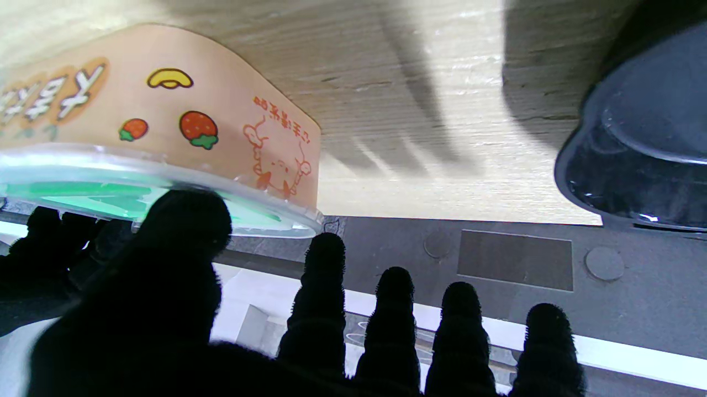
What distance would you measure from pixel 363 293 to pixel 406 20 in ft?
1.200

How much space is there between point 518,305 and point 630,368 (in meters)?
0.113

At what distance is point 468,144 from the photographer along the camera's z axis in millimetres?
164

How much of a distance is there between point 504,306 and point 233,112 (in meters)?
0.353

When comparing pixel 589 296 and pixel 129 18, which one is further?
pixel 589 296

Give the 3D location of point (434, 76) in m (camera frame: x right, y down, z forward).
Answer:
(0.027, -0.047, 0.113)

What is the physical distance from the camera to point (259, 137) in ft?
0.364

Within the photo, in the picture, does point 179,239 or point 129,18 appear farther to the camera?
point 129,18

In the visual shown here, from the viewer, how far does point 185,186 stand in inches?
3.49

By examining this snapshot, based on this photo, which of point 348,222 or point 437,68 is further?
point 348,222

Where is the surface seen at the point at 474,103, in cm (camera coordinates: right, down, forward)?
(4.8, -4.1, 12.7)

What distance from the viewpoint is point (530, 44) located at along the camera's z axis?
94mm

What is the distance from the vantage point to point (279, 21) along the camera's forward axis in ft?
0.317

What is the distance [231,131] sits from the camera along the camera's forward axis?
10.1cm

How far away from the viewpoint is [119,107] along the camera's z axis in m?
0.089

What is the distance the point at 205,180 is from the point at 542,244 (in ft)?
1.231

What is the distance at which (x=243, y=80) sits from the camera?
0.110m
